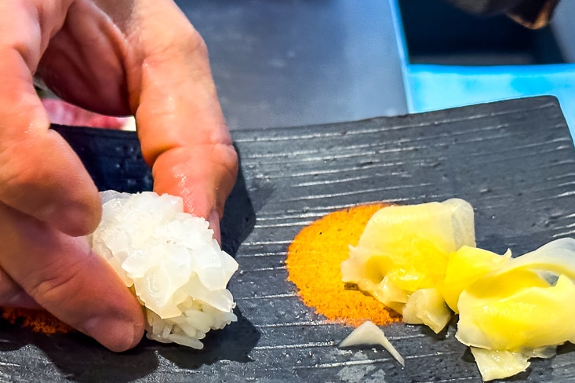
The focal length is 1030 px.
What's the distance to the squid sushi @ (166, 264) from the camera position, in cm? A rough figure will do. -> 27 cm
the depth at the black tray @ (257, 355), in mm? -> 281 mm
